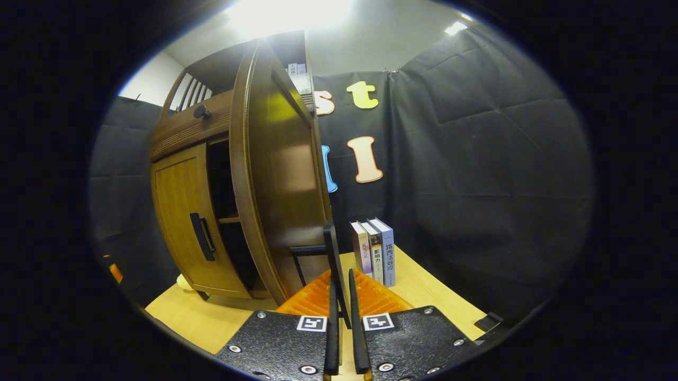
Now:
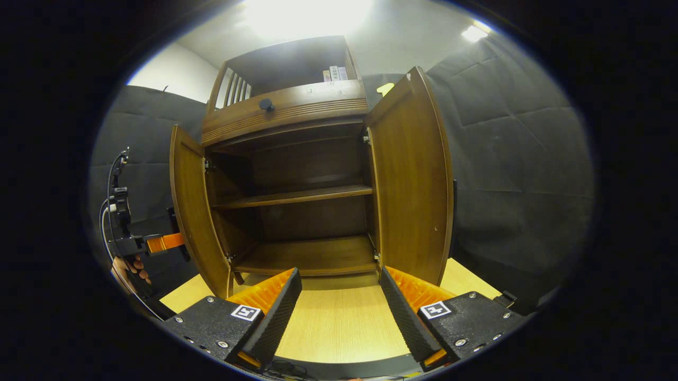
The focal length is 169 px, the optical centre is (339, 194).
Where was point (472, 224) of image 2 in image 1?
[452, 232]
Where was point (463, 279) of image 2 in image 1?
[439, 297]
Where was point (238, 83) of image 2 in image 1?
[196, 89]
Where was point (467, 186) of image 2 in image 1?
[445, 190]
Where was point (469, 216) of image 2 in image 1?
[448, 223]
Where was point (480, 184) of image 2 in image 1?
[460, 189]
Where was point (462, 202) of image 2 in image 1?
[439, 208]
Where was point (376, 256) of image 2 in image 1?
hidden
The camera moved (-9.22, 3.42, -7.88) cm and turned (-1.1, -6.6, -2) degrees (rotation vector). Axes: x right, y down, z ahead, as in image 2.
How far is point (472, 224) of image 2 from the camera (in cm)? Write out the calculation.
Same point in image 1: (452, 232)
Lens distortion: too large to triangulate
Depth: about 66.9 cm
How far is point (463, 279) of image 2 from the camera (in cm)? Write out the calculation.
Same point in image 1: (439, 297)
Lens distortion: too large to triangulate
Depth: about 39.7 cm
